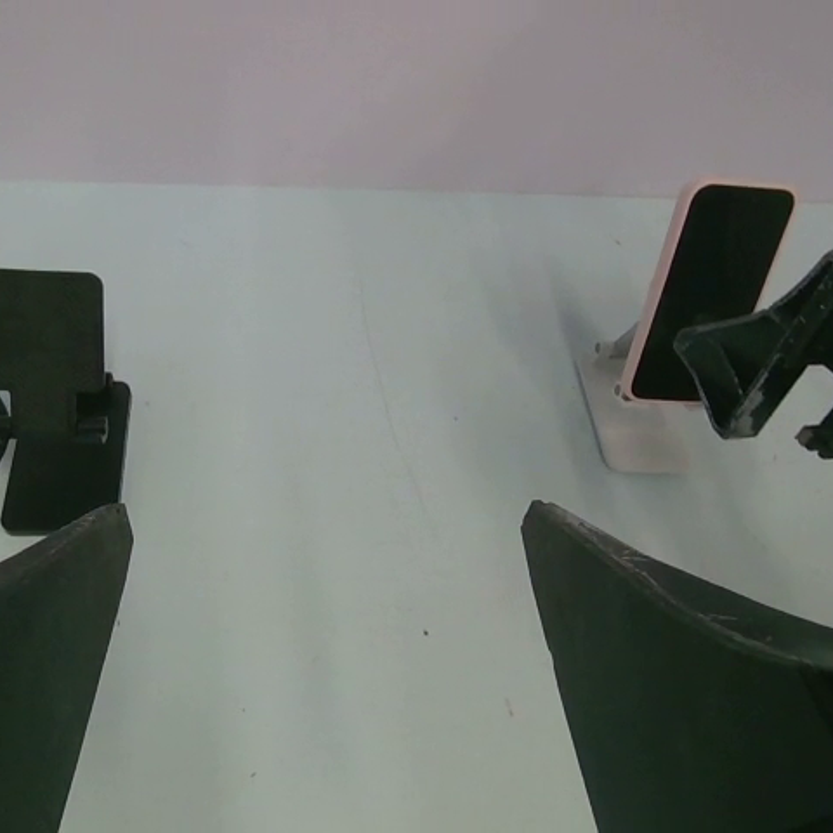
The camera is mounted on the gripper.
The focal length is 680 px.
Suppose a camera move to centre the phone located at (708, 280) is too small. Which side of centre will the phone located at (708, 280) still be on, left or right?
right
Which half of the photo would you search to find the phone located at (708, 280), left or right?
right
